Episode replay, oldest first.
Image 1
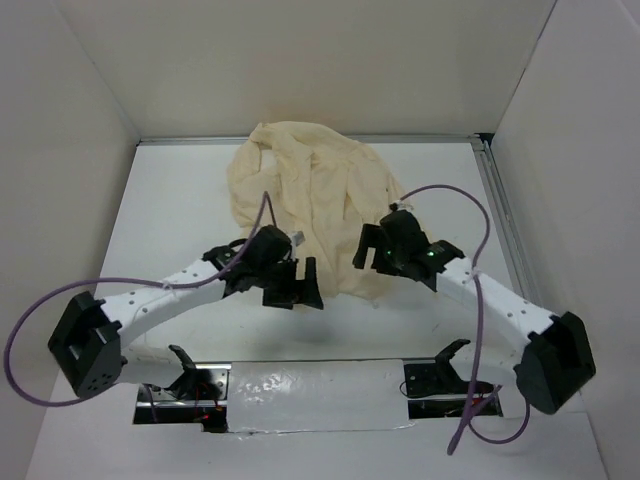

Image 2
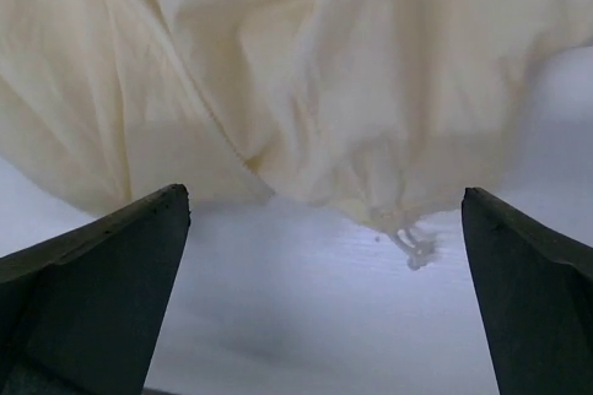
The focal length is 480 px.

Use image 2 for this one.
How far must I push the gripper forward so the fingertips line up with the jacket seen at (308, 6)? 11.1 cm.
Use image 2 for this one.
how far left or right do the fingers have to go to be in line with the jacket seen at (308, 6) 1.1 cm left.
